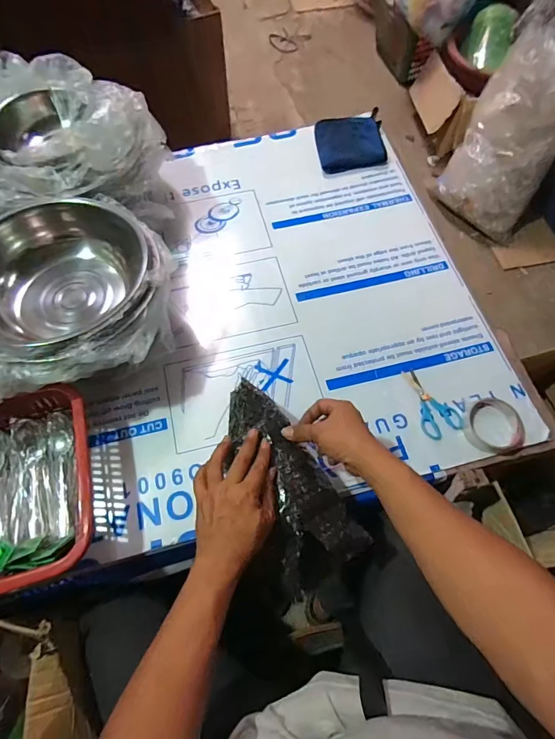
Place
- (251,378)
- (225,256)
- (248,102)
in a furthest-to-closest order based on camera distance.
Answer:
(248,102), (225,256), (251,378)

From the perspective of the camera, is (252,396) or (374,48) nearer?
(252,396)

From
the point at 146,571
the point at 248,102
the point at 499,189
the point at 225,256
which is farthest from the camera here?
the point at 248,102

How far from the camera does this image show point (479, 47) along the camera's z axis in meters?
1.310

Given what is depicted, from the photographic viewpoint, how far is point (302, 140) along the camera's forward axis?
880 millimetres

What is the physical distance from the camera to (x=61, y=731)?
478 mm

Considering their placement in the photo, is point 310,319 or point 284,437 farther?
point 310,319

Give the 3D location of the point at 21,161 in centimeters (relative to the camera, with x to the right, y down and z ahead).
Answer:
(-39.3, -32.0, 61.0)

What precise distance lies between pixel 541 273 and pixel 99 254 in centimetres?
132.3

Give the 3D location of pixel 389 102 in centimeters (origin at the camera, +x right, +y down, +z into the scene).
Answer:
(44.4, -106.4, 158.0)

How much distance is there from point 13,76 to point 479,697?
1081 millimetres

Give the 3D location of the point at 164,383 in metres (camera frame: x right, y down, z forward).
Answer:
(-0.187, 0.023, 0.653)

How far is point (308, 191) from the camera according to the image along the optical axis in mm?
830

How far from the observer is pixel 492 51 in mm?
1291

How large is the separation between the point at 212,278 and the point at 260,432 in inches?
14.65

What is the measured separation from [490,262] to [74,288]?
4.157 ft

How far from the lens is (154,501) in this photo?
569 mm

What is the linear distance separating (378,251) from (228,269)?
0.295m

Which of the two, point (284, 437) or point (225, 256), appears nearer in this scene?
point (284, 437)

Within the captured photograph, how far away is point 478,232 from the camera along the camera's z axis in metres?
1.328

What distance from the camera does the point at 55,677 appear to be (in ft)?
1.611

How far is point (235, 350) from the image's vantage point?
2.234 feet

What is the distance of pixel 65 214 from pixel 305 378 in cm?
42.9
